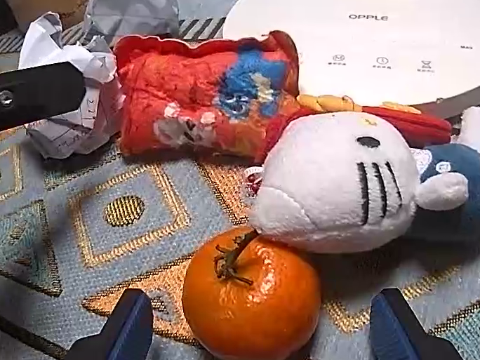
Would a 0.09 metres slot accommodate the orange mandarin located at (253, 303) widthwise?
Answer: yep
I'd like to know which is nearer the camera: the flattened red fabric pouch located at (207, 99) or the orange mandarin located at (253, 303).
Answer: orange mandarin
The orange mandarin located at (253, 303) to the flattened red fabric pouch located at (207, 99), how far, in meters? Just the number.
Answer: 0.091
